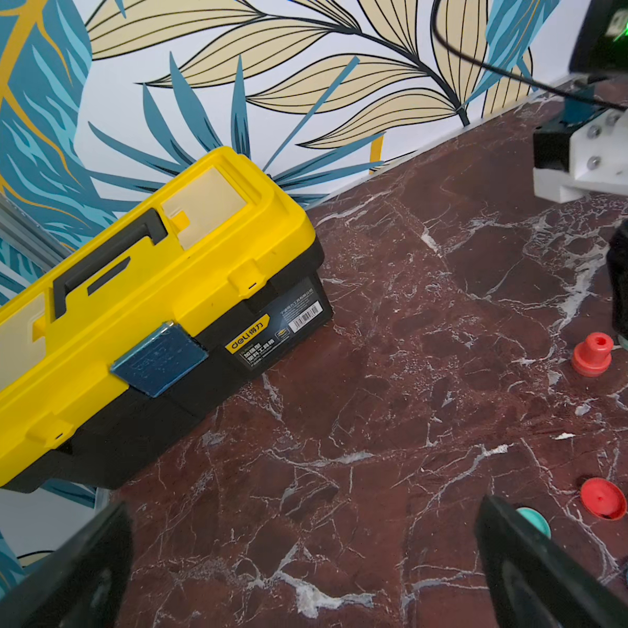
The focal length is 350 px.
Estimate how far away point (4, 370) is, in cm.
31.2
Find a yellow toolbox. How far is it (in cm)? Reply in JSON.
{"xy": [115, 351], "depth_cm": 29.9}
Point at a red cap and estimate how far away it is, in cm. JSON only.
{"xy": [590, 360], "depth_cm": 29.8}
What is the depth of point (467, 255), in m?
0.418
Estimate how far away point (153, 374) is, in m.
0.318
